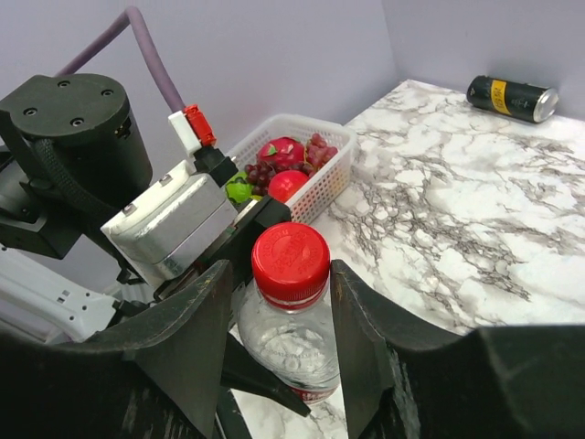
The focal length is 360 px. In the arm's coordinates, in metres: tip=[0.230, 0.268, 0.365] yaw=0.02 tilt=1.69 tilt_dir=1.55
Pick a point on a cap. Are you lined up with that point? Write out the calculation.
Cap: pixel (291, 261)
Going straight down, the gripper lands at: (280, 268)
Error right in the picture ≈ 0.008 m
Error up in the picture ≈ -0.004 m
Picture right, in the arm's axes = (cos(yaw), sin(yaw)) = (cos(0.02), sin(0.02)) = (1.000, 0.020)
Picture up, in the arm's axes = (-sin(yaw), cos(yaw)) = (-0.020, 1.000)
Move = error right · picture right + error up · picture up = 0.008 · (1.000, 0.020) + (-0.004) · (-0.020, 1.000) = (0.008, -0.004) m
Goal = tip + move = (0.230, 0.268) + (0.008, -0.004) = (0.238, 0.264) m
Length of the move = √(0.008² + (-0.004)²) = 0.009 m
Lined up (within 0.02 m)? 0.009 < 0.02, so yes
